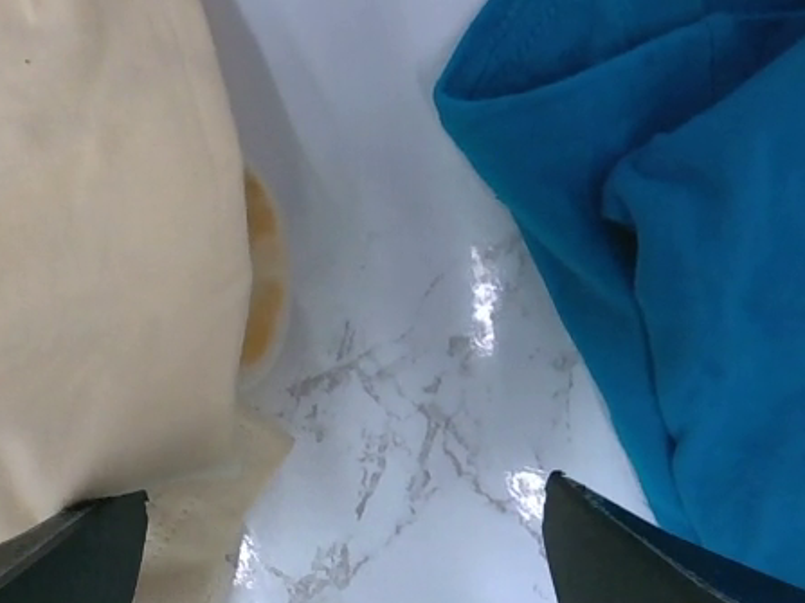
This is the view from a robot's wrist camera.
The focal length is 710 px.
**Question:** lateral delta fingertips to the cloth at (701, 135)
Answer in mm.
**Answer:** Roughly 68 millimetres right.

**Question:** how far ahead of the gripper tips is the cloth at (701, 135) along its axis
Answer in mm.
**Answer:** 40 millimetres from the fingertips.

